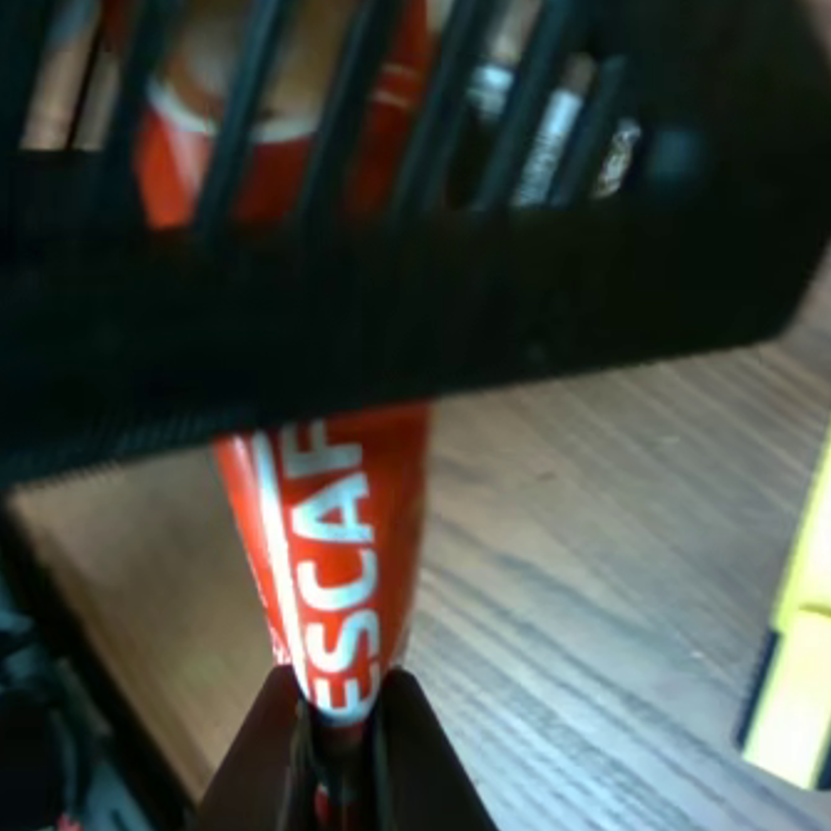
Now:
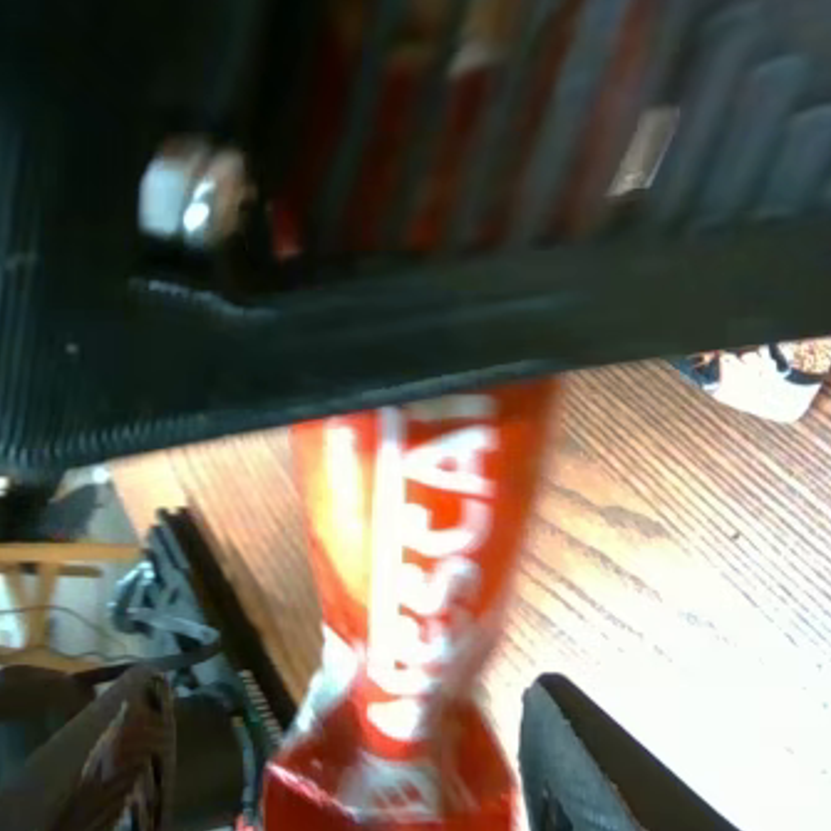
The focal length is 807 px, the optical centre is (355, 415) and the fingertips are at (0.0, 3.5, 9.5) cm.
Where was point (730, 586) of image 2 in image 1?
[541, 525]
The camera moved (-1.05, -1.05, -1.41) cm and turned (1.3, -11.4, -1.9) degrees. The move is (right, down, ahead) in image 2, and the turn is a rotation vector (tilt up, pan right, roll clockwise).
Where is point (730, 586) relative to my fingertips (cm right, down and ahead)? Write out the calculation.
Same point in image 1: (541, 525)
Lens distortion: small
With the camera's turn undone = (541, 525) rotated by (-1.3, 11.4, 1.9) degrees = (717, 561)
Shift in y = 561 - 586 = -25 px
Pixels from centre = 561 - 415 = 146 px
Depth = (focal length · move down - pixels from centre · move ahead) / shift = (807 · (-1.05) - 146 · (-1.41)) / (-25) = (-847.35 - (-205.86)) / (-25) = -641.49 / (-25) = 25.7 cm
Right of the camera = (x - centre x) · depth / focal length = (730 - 355) · 25.7 / 807 = 11.9 cm
Down from the camera = (y - centre y) · depth / focal length = (586 - 415) · 25.7 / 807 = 5.4 cm
Offset = (right, down, depth) - fingertips = (11.9, 5.4, 25.7) - (0.0, 3.5, 9.5) = (11.9, 1.9, 16.2) cm
If I closed now, would that point be between the fingertips? no
